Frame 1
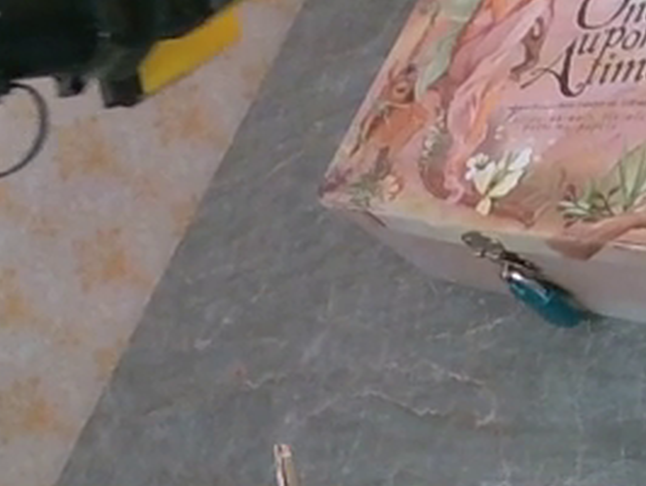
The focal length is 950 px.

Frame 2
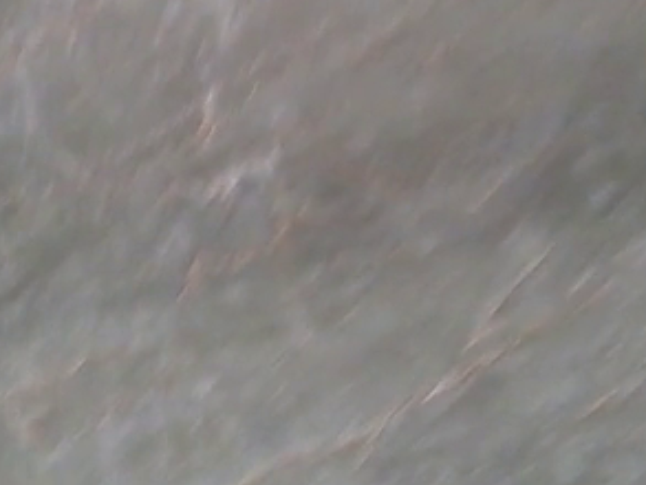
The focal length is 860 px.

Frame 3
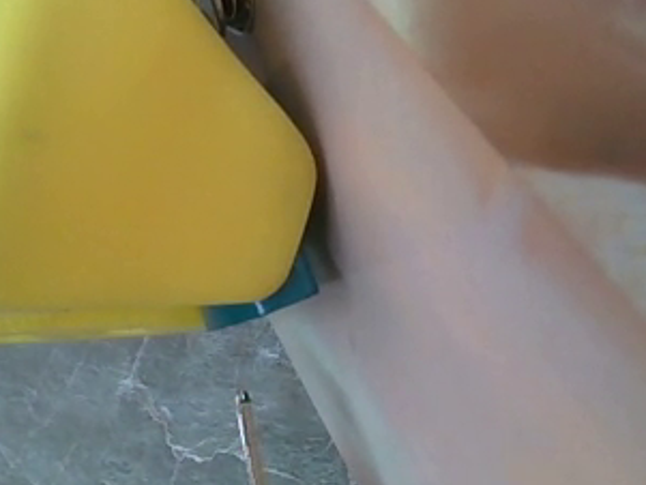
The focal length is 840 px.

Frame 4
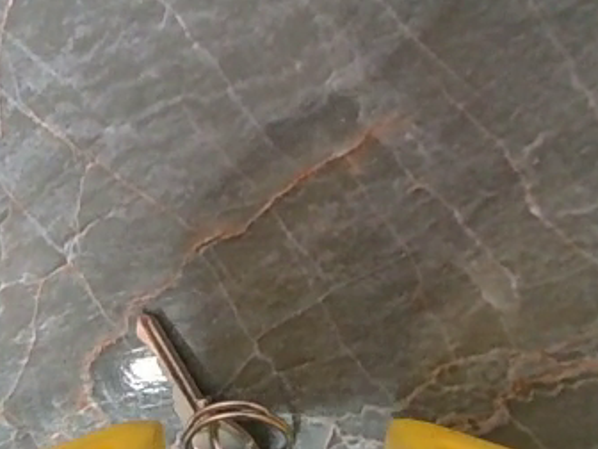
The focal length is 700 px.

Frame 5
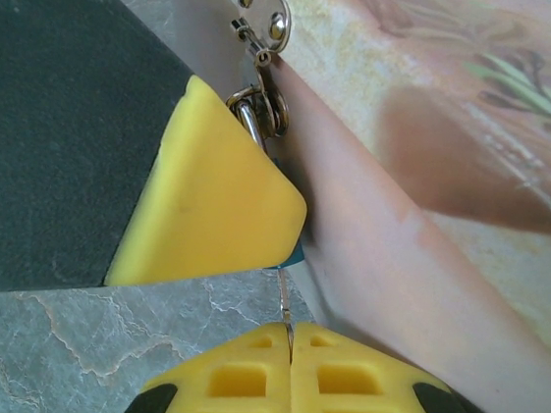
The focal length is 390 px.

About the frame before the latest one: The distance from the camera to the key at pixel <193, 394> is 0.10 m.
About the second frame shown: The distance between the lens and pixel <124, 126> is 0.30 m.
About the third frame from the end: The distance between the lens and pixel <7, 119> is 0.05 m.
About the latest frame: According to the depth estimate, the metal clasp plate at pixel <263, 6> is 0.08 m from the camera.
